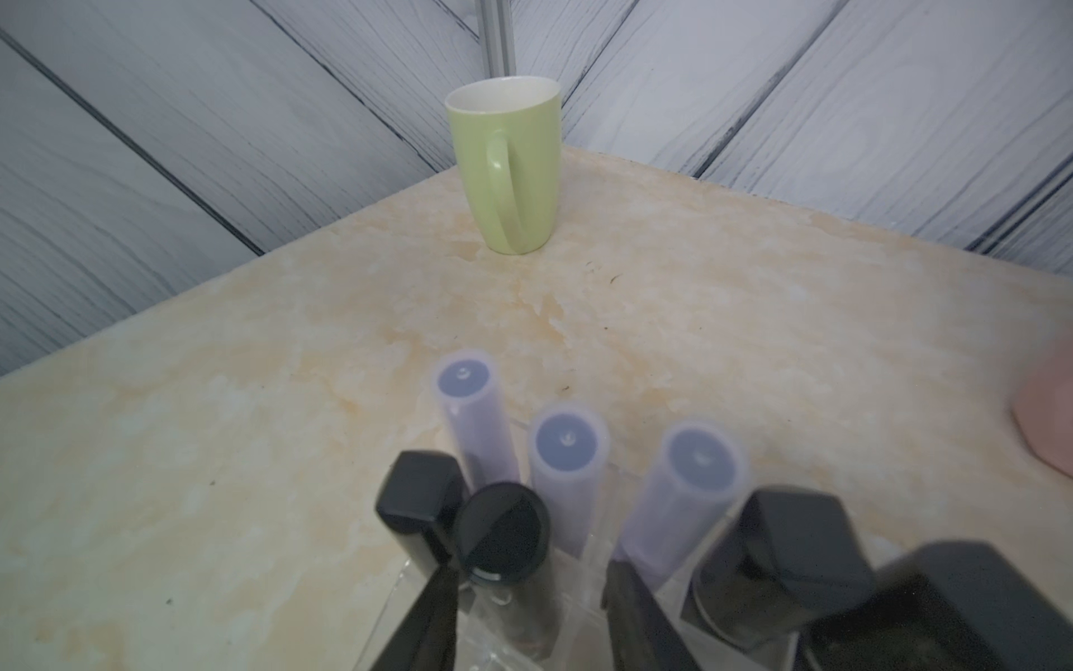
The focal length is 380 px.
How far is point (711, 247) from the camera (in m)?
0.285
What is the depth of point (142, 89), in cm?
28.6
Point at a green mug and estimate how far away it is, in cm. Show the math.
Pixel: (505, 174)
Endpoints: (460, 176), (561, 154)
Span in pixels = sqrt((561 - 460)**2 + (176 - 154)**2) = 103 px
Physical span ~ 7.0 cm
Depth = focal length * physical span / span in pixels = 380 * 7.0 / 103 = 25.8 cm
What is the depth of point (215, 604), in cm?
15.7
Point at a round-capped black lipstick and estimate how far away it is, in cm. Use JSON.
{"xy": [502, 535], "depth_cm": 8.0}
